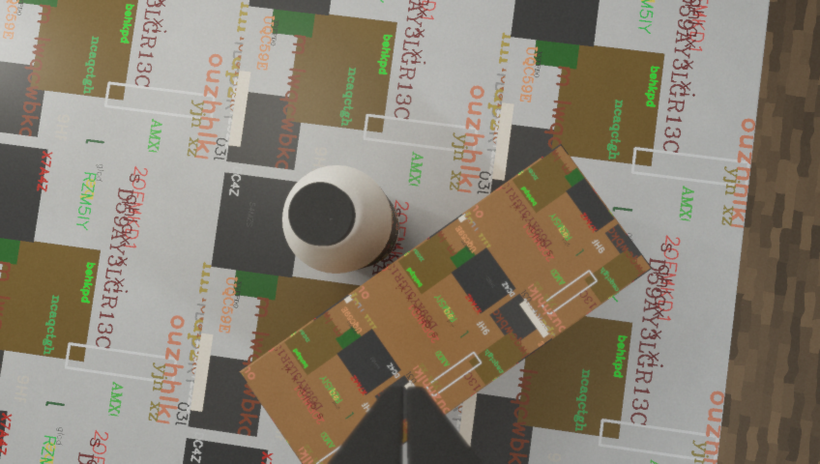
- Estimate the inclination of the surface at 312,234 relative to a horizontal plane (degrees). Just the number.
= 0
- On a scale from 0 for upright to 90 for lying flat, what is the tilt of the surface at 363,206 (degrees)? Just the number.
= 30
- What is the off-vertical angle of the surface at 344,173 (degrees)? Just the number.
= 30
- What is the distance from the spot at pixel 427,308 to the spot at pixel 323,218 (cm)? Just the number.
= 6.5
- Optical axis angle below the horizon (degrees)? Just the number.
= 87
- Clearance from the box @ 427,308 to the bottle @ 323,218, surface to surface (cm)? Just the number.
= 0.8
